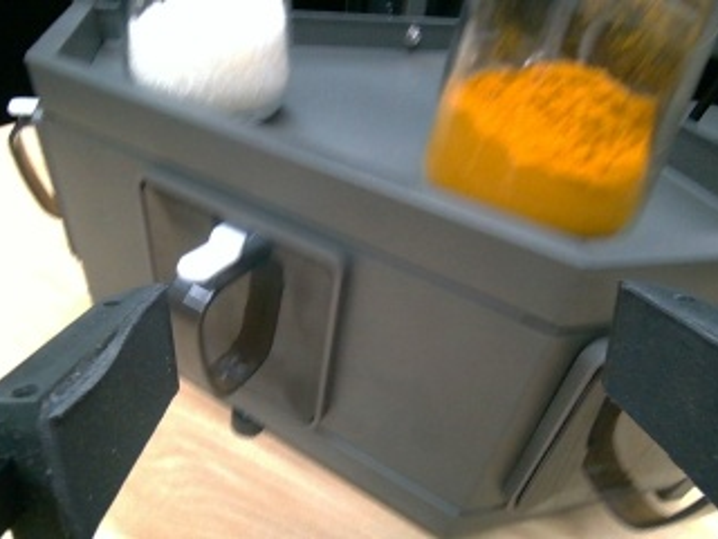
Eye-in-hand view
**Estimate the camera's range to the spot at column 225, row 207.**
about 15 cm

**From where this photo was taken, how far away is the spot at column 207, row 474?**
about 20 cm

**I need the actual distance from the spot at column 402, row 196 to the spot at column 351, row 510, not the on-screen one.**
about 13 cm

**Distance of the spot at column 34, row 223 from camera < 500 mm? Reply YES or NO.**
YES

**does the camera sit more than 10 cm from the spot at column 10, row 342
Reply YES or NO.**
YES

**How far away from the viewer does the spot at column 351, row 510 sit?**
about 19 cm

